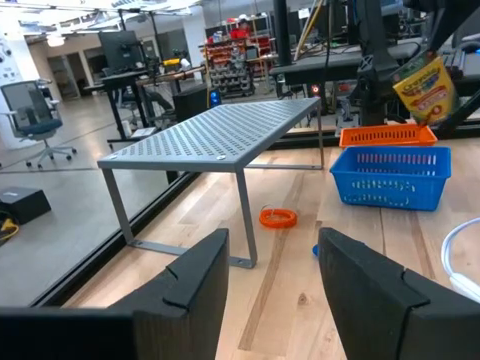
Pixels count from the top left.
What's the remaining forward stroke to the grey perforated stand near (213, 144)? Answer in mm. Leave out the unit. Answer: 305
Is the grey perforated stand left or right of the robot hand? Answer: left
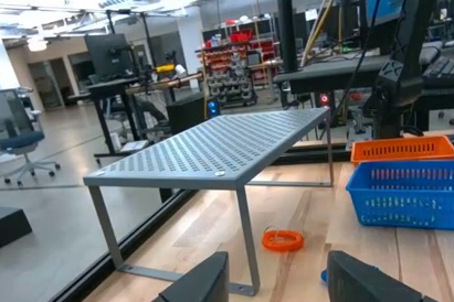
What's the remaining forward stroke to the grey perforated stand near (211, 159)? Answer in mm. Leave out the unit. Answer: 305
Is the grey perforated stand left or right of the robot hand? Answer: left
